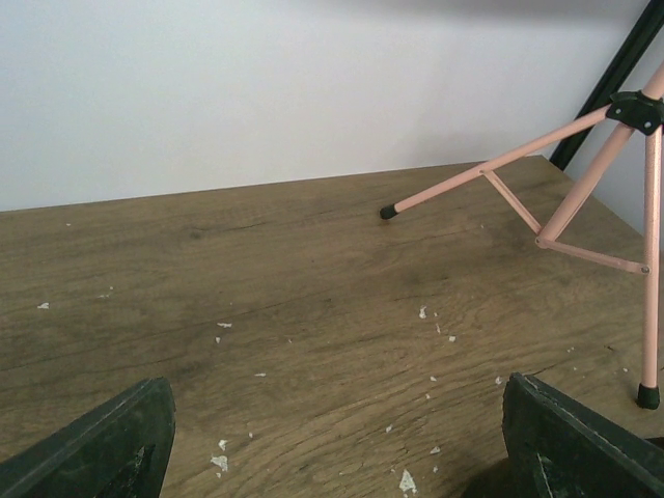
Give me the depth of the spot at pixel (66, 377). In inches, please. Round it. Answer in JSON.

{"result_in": 15}

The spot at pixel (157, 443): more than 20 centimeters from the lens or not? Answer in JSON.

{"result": false}

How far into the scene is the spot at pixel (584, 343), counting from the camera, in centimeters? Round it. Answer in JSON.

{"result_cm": 51}

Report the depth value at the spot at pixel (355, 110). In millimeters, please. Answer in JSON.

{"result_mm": 603}

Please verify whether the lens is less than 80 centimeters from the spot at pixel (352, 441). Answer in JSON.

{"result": true}

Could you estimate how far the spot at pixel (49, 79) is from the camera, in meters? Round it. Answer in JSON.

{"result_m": 0.42}

